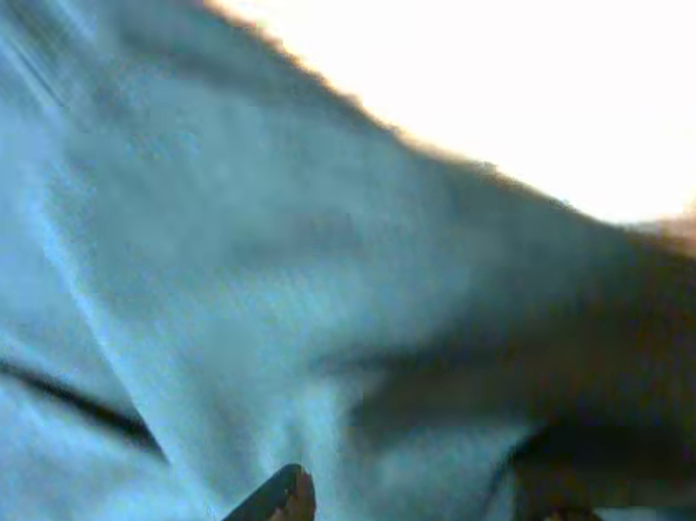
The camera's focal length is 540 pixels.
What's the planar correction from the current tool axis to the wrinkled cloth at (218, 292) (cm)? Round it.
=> 6 to the left / 1 up
